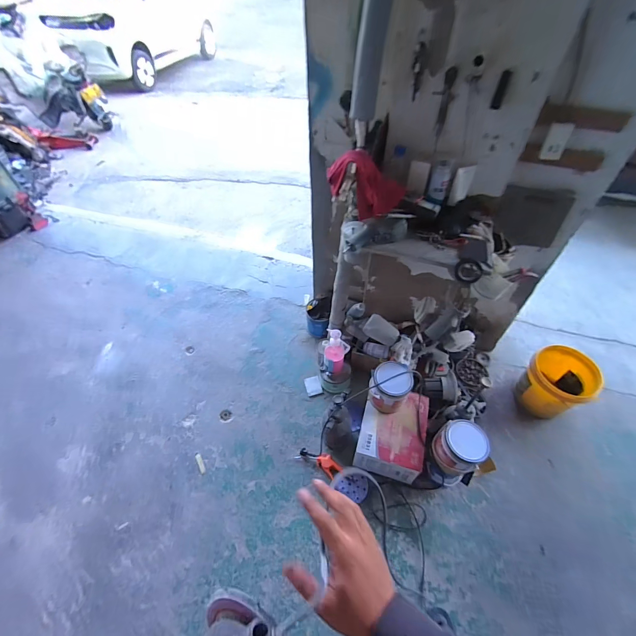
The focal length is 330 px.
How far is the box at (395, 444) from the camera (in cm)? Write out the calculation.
Endpoints: (411, 392), (410, 484)
Real size ≈ 37.8 cm
Apparent size = sqrt((411 - 410)^2 + (484 - 392)^2) = 92 px
Depth = focal length * real size / apparent size = 330 * 37.8 / 92 = 135.6 cm
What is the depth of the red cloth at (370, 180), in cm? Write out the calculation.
Endpoints: (337, 159), (390, 212)
Real size ≈ 22.3 cm
Apparent size = sqrt((390 - 337)^2 + (212 - 159)^2) = 75 px
Depth = focal length * real size / apparent size = 330 * 22.3 / 75 = 98.1 cm
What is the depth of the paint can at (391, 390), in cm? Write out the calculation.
Endpoints: (391, 360), (391, 413)
Real size ≈ 21.2 cm
Apparent size = 413 - 360 = 53 px
Depth = focal length * real size / apparent size = 330 * 21.2 / 53 = 132.0 cm
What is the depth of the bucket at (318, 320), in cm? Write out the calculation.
Endpoints: (319, 298), (315, 339)
Real size ≈ 21.5 cm
Apparent size = sqrt((319 - 315)^2 + (339 - 298)^2) = 41 px
Depth = focal length * real size / apparent size = 330 * 21.5 / 41 = 173.0 cm
